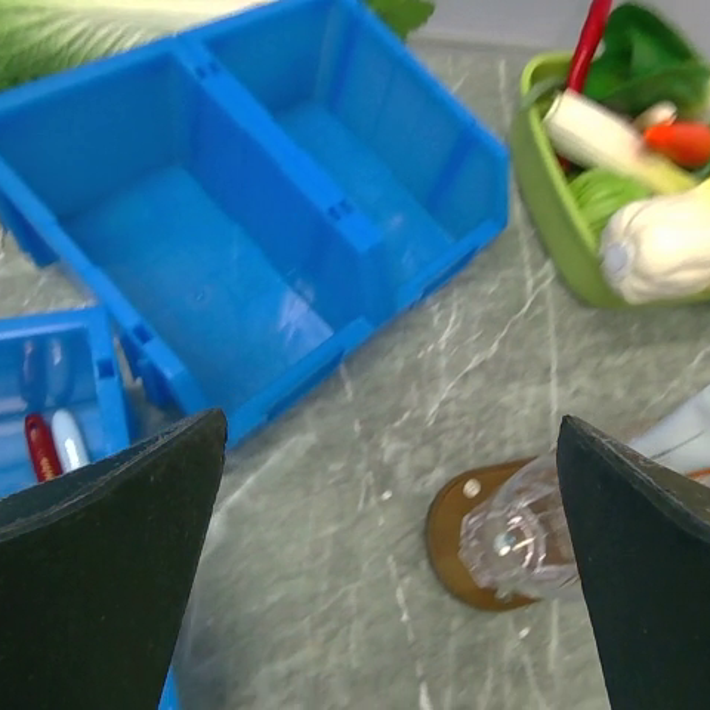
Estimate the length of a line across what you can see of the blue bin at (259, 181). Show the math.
Real size ~ 24.2 cm
Opposite edges: (143, 48), (372, 334)
Apparent size = sqrt((372 - 143)**2 + (334 - 48)**2) = 366 px
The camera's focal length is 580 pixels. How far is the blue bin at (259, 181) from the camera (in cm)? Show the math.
Depth = focal length * real size / apparent size = 580 * 24.2 / 366 = 38.3 cm
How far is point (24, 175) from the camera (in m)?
0.370
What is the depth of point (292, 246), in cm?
42.8
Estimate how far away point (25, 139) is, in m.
0.353
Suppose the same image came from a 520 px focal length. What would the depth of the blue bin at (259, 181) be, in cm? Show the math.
Depth = focal length * real size / apparent size = 520 * 24.2 / 366 = 34.4 cm
